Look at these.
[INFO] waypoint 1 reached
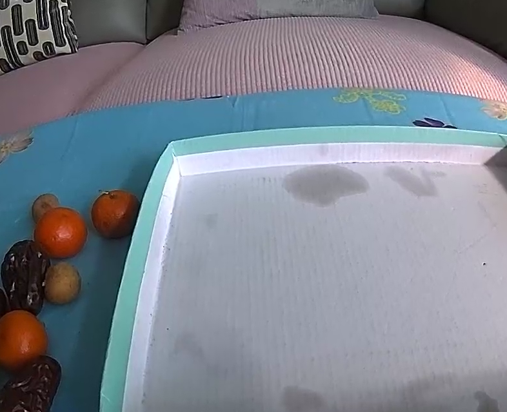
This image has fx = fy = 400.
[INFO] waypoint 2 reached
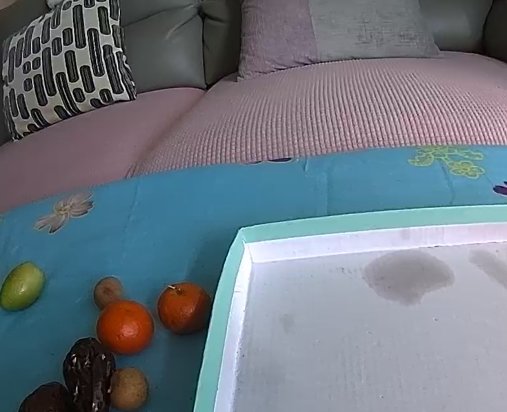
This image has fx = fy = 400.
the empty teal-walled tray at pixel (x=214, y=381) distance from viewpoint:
18.5 cm
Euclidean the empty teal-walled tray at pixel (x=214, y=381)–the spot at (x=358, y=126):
39.1 cm
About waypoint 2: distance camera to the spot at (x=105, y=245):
37.1 cm
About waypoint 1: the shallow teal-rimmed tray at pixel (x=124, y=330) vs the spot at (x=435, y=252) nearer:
The shallow teal-rimmed tray at pixel (x=124, y=330)
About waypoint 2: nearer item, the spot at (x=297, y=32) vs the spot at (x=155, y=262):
The spot at (x=155, y=262)
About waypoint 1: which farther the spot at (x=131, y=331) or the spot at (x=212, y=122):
The spot at (x=212, y=122)
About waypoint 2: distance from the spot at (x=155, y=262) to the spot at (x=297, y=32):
60.3 cm
